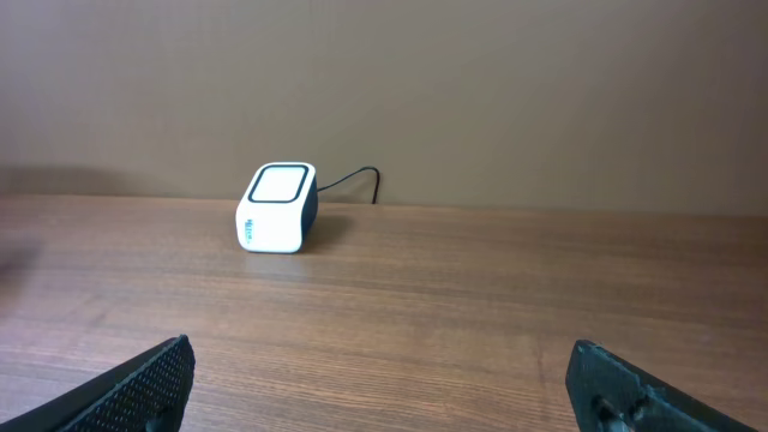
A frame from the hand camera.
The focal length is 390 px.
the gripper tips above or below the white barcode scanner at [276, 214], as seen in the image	Below
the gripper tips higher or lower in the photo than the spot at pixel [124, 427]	Higher
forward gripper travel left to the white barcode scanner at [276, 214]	0.38m
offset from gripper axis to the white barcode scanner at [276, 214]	Left by 0.13m / down by 0.13m
